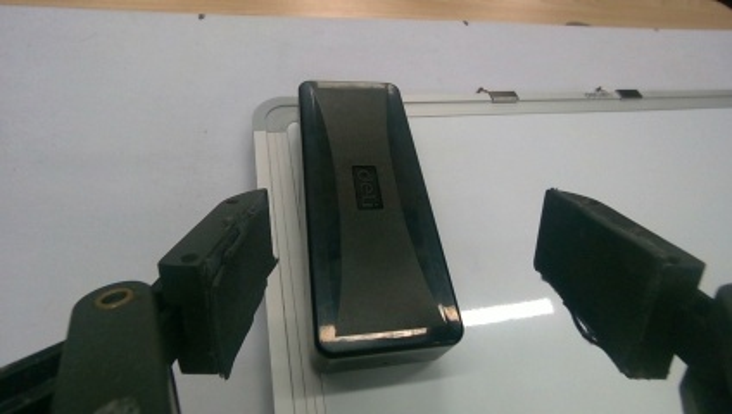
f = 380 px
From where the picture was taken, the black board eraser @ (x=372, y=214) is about 14 cm away.
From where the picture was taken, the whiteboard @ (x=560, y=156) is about 22 cm away.
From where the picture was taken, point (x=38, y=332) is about 13 cm away.
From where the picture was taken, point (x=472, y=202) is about 19 cm away.
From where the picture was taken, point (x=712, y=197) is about 22 cm away.
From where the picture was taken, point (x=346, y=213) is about 14 cm away.
